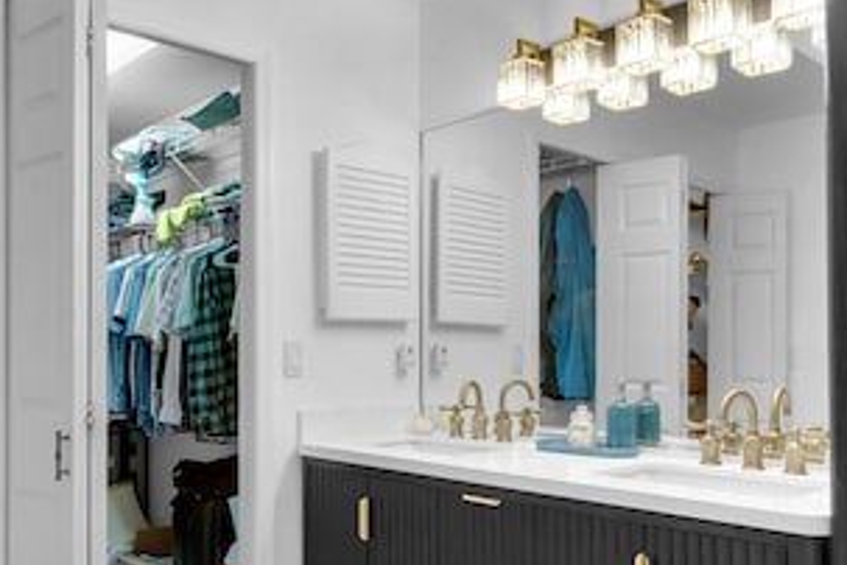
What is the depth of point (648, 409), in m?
2.58
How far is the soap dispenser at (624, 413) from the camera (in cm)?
260.2
